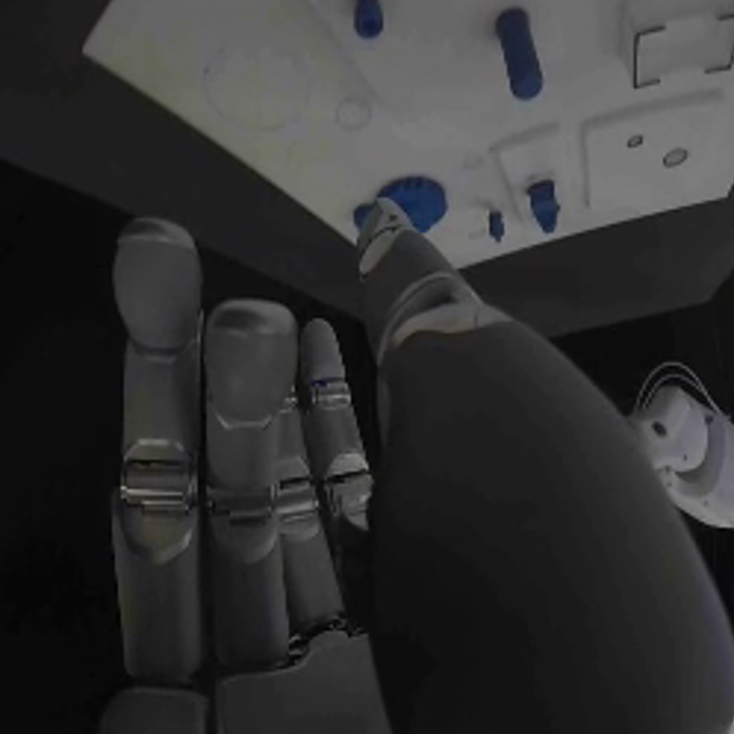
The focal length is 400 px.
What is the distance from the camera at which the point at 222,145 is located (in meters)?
0.247

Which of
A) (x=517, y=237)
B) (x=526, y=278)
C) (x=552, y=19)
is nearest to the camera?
(x=552, y=19)

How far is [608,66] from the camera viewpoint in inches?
7.49

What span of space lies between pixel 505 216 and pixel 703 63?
20.6cm

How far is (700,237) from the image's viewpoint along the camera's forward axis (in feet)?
1.229

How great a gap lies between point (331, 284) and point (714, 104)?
15.87 inches

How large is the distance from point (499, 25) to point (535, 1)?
0.066ft

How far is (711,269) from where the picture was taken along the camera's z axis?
1.508 feet

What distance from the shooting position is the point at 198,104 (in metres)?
0.213

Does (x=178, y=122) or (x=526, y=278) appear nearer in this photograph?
(x=178, y=122)

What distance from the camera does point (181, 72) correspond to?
191mm

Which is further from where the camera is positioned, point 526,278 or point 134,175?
point 526,278

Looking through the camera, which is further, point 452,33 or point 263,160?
point 263,160

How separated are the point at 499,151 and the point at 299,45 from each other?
15.3cm

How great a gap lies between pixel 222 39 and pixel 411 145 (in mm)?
137

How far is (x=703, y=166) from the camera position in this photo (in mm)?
254

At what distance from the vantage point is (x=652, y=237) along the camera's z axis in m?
0.382

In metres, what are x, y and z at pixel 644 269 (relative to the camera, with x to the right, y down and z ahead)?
(0.384, -0.116, 0.461)

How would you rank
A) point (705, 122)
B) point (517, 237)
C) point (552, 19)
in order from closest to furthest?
point (552, 19)
point (705, 122)
point (517, 237)

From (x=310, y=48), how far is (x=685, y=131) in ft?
0.887

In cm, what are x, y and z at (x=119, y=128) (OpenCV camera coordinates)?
(-16.4, -12.5, 21.7)

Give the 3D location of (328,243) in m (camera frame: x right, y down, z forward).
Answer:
(-0.038, -0.098, 0.385)

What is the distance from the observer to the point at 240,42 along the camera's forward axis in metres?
0.181
